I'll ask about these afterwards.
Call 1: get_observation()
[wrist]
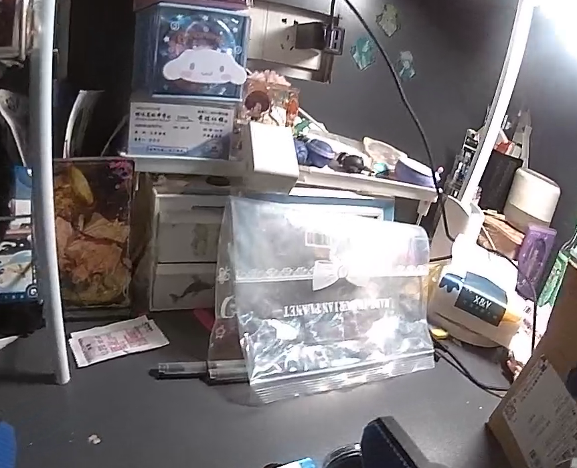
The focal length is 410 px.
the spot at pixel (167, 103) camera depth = 337 mm
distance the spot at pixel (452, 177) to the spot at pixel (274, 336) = 453 mm
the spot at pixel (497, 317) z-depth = 439 mm
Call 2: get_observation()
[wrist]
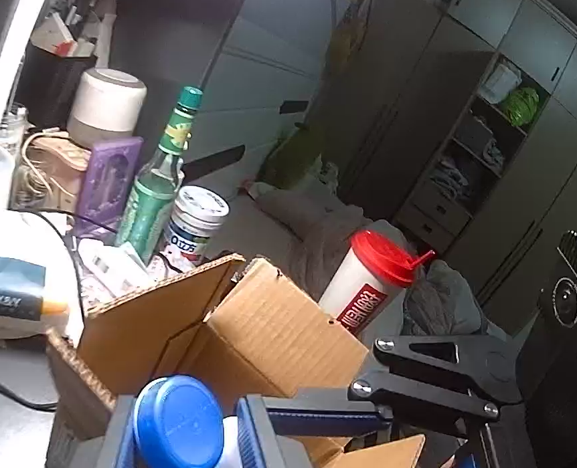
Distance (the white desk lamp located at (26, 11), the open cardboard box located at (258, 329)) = 330 mm
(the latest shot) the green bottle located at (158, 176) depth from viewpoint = 432 mm
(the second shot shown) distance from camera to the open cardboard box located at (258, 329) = 312 mm
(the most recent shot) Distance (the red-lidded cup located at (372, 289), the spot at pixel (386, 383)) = 325 mm
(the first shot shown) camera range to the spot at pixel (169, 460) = 242 mm
